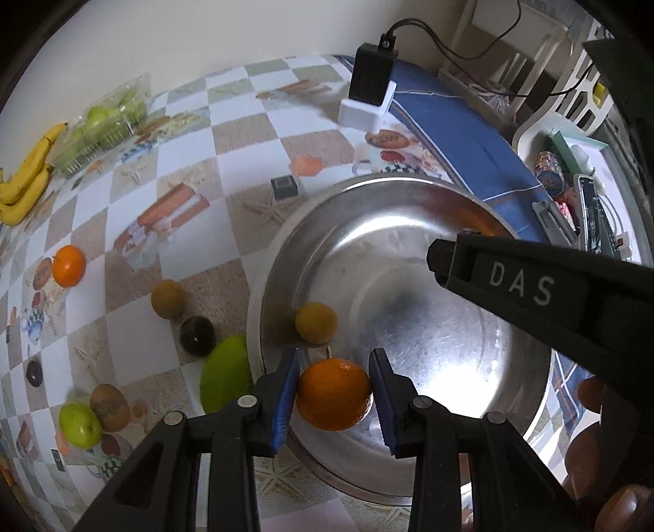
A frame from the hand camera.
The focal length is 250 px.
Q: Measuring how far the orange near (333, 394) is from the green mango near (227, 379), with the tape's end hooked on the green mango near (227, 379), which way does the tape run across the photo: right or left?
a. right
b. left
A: a
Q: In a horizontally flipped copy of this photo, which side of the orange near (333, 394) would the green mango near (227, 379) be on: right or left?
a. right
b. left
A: a
